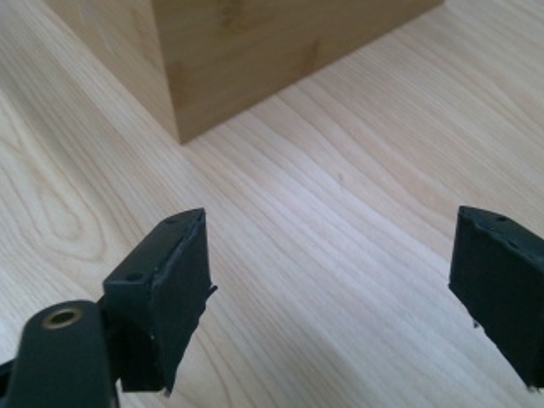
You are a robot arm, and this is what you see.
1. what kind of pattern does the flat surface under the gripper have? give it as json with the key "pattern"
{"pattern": "wood grain"}
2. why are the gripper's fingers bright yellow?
they're not yellow, they're black
3. Quick one: depth of the box at <218, 51>?
about 0.151 m
4. What's the camera depth reading for the spot at pixel <407, 252>?
about 0.158 m
5. Tell me how far into the scene the spot at pixel <456, 311> sits, measured from the camera.
about 0.146 m
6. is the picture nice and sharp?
no, it's a bit soft and blurry overall.
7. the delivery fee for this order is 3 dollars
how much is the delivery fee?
3 dollars
